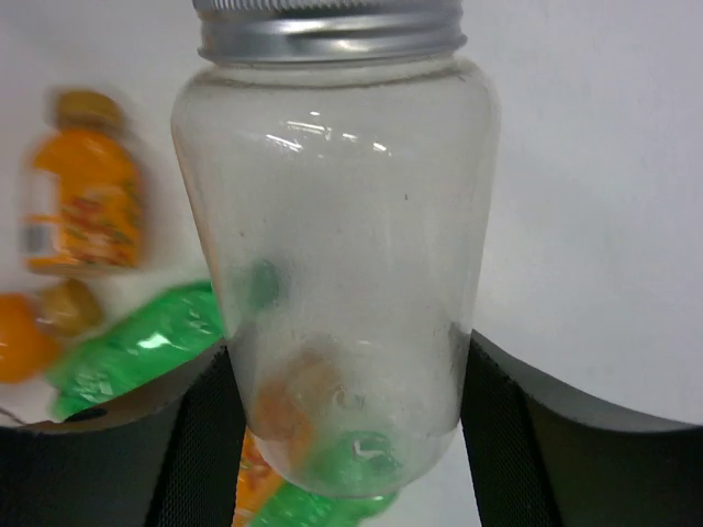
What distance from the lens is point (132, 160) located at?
283mm

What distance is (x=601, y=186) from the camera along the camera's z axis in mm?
327

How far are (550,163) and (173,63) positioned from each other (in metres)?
0.286

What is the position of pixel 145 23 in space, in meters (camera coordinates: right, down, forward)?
(-0.152, -0.175, 0.303)

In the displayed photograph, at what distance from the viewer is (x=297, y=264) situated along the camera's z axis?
0.074 m

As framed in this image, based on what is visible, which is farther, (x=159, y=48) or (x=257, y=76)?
(x=159, y=48)

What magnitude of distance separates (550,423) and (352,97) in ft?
0.201

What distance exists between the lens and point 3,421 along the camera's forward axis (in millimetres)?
312

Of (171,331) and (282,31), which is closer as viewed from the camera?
(282,31)

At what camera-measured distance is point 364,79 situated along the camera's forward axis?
0.209 feet

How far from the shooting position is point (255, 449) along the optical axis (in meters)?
0.264

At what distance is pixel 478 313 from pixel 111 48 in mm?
329

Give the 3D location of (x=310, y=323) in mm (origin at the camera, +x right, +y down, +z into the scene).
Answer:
(-9, 10, 80)

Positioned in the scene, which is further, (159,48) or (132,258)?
(159,48)

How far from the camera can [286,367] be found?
86 millimetres

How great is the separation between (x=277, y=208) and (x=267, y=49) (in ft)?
0.076

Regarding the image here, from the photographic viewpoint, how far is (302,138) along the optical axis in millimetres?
64

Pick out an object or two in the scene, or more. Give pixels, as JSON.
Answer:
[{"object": "clear plastic bottle", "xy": [335, 253]}]
